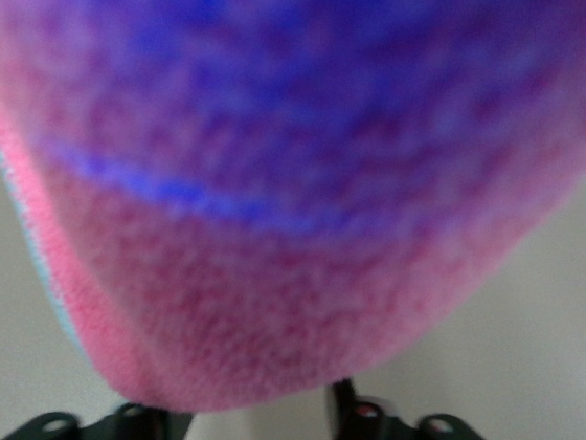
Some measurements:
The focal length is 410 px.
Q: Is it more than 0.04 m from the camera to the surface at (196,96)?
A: yes
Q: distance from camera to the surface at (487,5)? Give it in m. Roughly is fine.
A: 0.11 m
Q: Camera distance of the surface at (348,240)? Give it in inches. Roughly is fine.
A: 5 in
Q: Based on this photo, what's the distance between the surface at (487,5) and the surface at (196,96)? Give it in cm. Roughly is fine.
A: 8 cm
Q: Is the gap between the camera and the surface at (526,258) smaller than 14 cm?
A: no
